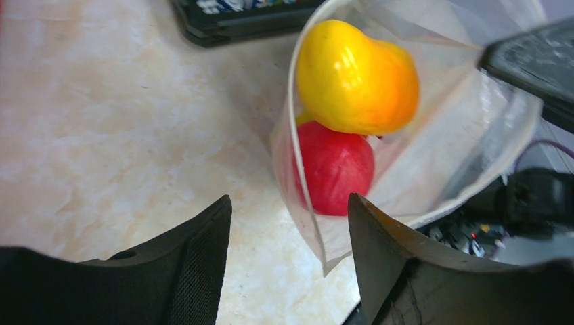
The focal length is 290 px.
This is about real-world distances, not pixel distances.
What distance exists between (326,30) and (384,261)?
4.22 inches

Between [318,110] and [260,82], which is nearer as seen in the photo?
[318,110]

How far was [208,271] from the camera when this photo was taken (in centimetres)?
10.4

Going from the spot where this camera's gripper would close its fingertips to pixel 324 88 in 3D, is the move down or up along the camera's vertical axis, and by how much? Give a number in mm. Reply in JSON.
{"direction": "up", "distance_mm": 57}

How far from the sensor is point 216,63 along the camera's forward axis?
339 millimetres

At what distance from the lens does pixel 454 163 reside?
0.17 meters

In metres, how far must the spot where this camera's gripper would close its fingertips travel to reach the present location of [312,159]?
0.06

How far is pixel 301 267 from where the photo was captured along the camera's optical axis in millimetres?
352

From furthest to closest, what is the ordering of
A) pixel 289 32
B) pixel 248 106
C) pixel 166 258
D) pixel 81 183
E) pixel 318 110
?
pixel 289 32, pixel 248 106, pixel 81 183, pixel 318 110, pixel 166 258

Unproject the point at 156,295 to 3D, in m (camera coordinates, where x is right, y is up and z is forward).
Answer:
(-0.030, -0.029, 0.063)

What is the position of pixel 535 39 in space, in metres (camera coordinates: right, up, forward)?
(0.109, 0.055, 0.130)

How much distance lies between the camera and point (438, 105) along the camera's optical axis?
17.5cm

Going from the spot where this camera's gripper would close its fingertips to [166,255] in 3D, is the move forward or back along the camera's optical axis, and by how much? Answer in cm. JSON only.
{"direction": "back", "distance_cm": 7.6}

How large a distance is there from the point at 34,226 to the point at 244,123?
0.22m

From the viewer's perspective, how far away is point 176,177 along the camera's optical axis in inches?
12.10

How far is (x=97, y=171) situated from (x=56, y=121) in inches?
2.29

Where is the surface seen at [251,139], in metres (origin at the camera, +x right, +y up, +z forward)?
(-0.047, 0.027, 0.345)

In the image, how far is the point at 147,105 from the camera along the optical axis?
0.997 feet

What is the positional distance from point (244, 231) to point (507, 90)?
27.0cm

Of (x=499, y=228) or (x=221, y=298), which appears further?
(x=499, y=228)

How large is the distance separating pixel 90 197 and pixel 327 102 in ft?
0.82

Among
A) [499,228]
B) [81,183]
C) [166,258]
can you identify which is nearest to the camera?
[166,258]

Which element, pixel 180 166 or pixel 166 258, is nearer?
pixel 166 258

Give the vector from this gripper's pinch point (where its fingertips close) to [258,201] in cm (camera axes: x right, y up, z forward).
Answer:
(-3.8, -2.6, 19.1)

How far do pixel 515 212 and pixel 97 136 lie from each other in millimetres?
485

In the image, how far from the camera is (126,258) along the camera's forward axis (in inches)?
2.77

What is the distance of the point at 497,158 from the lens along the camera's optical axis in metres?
0.15
